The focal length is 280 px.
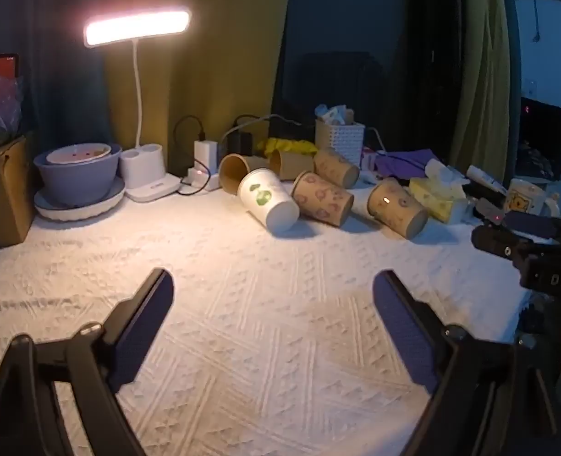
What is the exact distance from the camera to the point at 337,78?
871 mm

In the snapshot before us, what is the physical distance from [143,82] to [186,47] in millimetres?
109

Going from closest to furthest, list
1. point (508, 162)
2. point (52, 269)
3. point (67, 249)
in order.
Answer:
1. point (52, 269)
2. point (67, 249)
3. point (508, 162)

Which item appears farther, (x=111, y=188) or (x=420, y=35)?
(x=420, y=35)

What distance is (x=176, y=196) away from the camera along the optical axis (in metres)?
0.48

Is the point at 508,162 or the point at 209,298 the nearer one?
the point at 209,298

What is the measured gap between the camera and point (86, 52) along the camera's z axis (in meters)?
0.33

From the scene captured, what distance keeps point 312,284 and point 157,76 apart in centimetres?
43.4

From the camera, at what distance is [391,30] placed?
3.143ft

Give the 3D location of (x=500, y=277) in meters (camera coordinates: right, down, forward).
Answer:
(0.321, 0.081, 0.313)

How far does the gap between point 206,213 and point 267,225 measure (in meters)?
0.11

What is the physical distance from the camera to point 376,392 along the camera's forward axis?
185 mm

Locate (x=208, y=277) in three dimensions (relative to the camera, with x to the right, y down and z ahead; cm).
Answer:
(-7.8, 5.6, 29.8)

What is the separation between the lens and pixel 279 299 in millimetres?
280

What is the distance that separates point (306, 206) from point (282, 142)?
0.827 ft

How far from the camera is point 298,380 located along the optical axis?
0.20m

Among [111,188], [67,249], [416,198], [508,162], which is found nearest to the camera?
[67,249]

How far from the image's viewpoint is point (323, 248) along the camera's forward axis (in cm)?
37.2

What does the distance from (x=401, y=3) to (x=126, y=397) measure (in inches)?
62.11

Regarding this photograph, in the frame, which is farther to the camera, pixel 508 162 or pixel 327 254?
pixel 508 162

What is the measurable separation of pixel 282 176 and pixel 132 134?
1.010 feet

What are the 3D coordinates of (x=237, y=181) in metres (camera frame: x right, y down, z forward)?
(-0.080, -0.086, 0.517)

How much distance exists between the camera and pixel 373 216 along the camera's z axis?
0.44m
